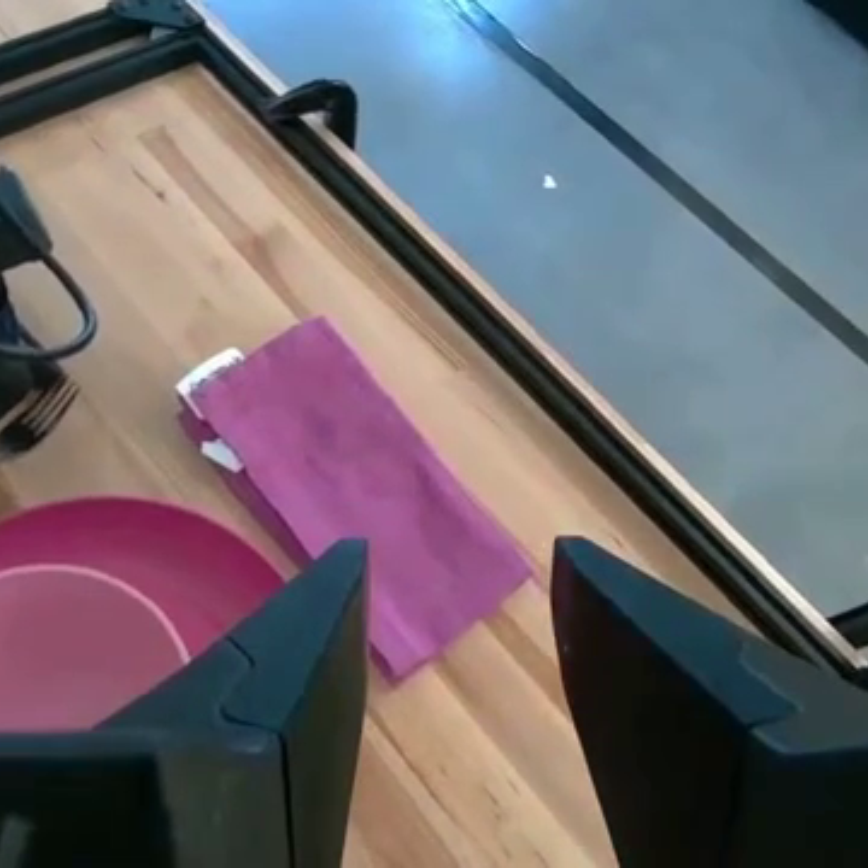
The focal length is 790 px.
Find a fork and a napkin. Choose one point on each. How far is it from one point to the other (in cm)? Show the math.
Fork: at (25, 432), depth: about 49.1 cm
Napkin: at (345, 478), depth: about 51.3 cm
Gap across the image: about 20.3 cm
Depth gap = 51.3 - 49.1 = 2.2 cm
Straight-line distance = sqrt(gap across the image^2 + depth gap^2) = sqrt(20.3^2 + 2.2^2) = 20.4 cm
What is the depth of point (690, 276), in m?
1.883
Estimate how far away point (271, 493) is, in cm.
49.5
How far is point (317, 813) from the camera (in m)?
0.071
